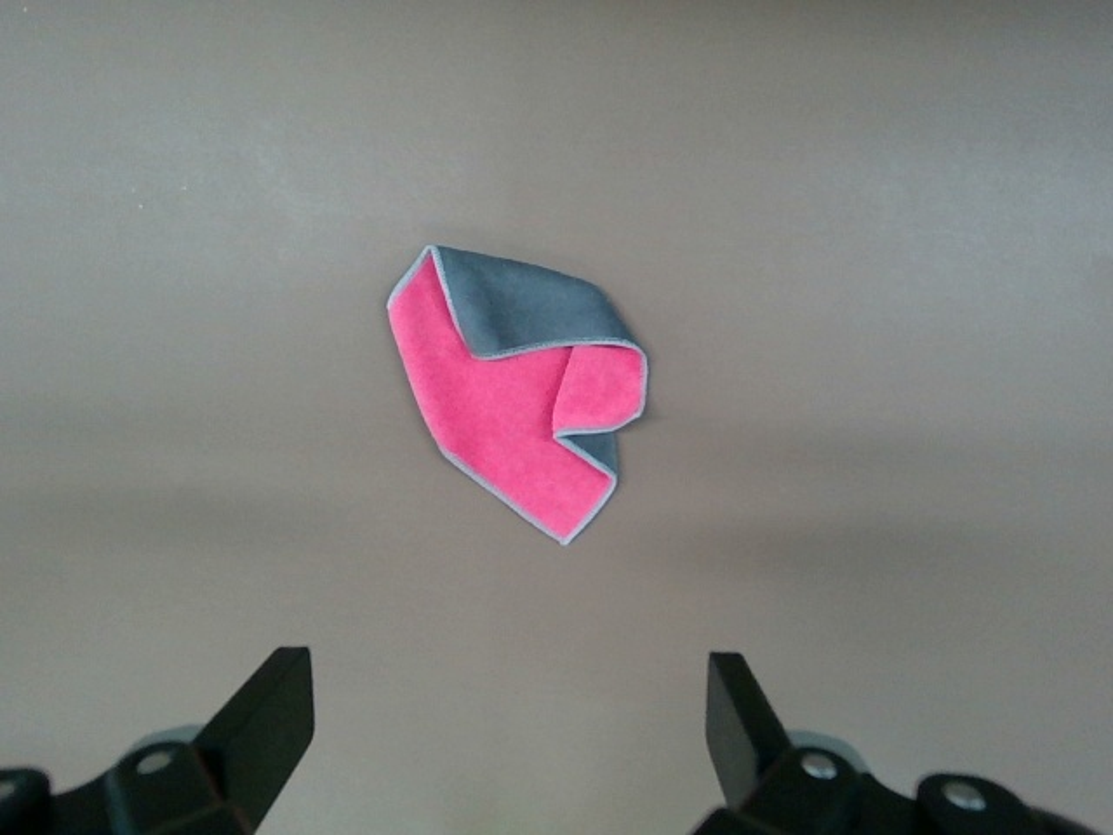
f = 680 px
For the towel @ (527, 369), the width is 0.219 m.
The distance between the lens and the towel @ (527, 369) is 0.556 m.
